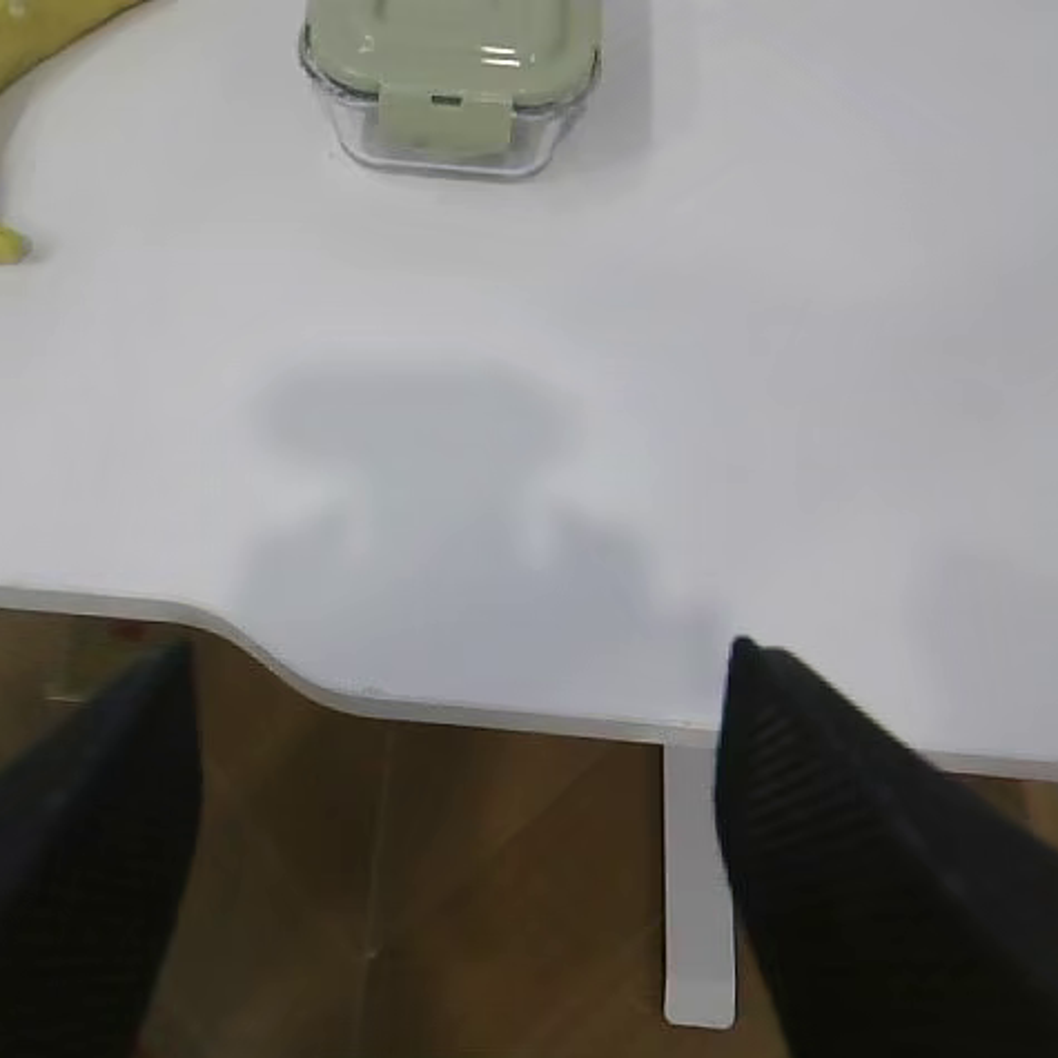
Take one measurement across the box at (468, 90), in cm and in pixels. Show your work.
Physical size: about 9.5 cm
Endpoints: (317, 90), (593, 90)
Apparent size = 593 - 317 = 276 px
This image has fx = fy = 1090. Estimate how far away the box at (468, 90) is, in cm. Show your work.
Depth = focal length * physical size / apparent size = 1090 * 9.5 / 276 = 37.5 cm
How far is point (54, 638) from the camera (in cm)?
117.3
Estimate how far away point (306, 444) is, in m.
0.358
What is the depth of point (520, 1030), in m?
1.000
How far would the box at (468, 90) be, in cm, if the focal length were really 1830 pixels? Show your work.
Depth = focal length * physical size / apparent size = 1830 * 9.5 / 276 = 63.0 cm
